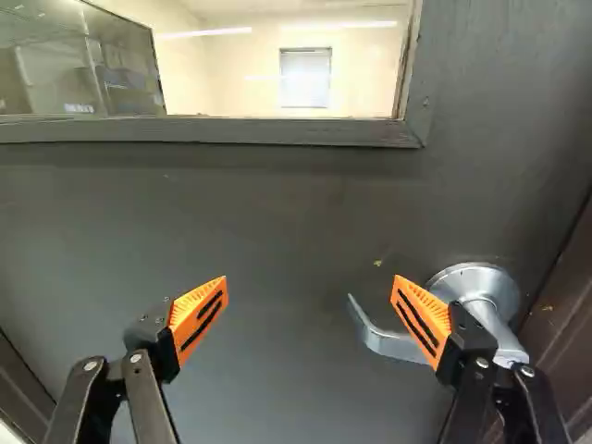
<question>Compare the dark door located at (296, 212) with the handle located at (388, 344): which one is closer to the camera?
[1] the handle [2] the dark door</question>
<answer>[1]</answer>
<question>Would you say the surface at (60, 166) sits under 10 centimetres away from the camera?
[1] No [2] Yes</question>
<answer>[1]</answer>
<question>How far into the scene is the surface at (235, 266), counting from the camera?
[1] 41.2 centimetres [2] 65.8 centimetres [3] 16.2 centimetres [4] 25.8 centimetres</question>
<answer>[4]</answer>
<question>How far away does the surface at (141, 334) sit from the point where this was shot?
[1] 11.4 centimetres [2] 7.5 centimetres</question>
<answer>[1]</answer>
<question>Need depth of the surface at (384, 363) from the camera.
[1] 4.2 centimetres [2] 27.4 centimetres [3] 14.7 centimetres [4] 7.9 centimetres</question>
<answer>[2]</answer>
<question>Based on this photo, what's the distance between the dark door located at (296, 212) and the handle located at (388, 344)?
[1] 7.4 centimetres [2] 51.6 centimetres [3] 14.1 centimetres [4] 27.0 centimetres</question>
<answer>[3]</answer>
